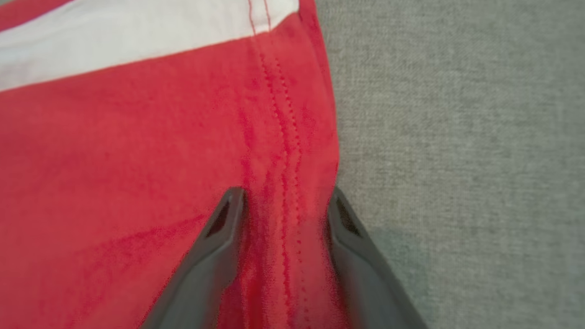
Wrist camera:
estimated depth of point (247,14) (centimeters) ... 11.8
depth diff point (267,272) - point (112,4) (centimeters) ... -3.4
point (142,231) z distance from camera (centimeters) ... 10.1
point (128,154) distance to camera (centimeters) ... 10.8
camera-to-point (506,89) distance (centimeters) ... 10.0
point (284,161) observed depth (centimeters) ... 10.0
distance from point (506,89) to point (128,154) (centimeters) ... 13.0
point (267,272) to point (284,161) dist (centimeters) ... 3.5
